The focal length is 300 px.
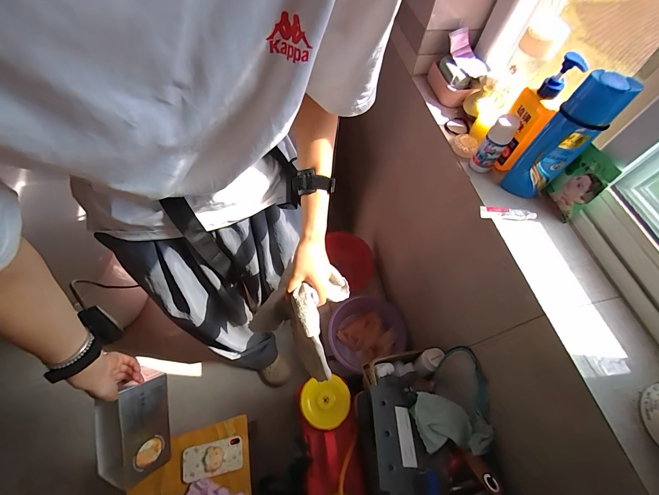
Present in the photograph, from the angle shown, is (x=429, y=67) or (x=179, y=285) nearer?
(x=179, y=285)

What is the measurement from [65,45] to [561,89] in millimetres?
595

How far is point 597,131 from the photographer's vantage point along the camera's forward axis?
0.432m

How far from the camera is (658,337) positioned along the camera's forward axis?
0.443 meters

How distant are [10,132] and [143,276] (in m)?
0.385

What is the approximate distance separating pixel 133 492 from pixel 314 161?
3.035 feet

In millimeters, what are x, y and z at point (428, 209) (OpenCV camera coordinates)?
(251, -96, 766)

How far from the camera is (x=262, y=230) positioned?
0.577m

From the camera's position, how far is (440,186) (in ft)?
2.306

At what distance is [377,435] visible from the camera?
639 millimetres

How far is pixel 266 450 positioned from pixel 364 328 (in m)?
0.528

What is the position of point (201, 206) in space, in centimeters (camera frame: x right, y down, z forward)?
(-18.2, -5.8, 43.2)

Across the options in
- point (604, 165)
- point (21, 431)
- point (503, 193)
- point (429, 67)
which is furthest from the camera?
point (21, 431)

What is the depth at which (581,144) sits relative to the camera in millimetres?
462

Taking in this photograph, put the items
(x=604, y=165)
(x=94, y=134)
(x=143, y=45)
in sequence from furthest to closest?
(x=604, y=165), (x=94, y=134), (x=143, y=45)

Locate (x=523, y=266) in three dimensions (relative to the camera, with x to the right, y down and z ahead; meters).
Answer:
(0.317, 0.030, 0.493)

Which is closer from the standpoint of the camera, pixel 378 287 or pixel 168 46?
pixel 168 46

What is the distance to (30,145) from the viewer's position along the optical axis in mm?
207

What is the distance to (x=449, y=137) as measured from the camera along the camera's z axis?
0.630m

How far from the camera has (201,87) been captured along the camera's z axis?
0.243 meters

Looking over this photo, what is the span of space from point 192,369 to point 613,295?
4.083 feet

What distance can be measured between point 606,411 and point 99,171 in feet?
2.092

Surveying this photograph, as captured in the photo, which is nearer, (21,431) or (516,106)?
(516,106)
